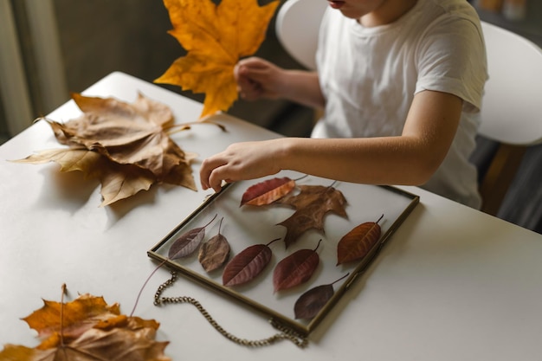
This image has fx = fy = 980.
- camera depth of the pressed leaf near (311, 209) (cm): 104.5
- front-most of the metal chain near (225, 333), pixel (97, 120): metal chain near (225, 333)
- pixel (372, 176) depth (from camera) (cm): 103.2
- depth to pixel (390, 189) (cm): 107.4
